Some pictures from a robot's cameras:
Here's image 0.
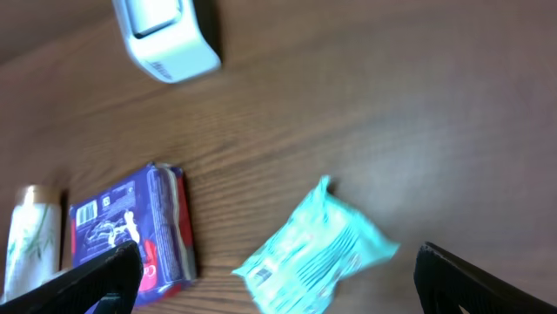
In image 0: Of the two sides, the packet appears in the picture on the left.
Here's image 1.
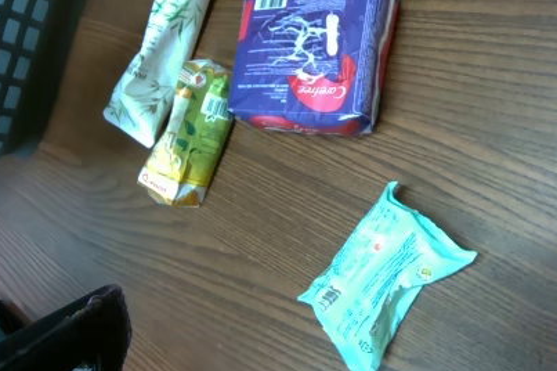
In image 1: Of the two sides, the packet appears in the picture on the right.
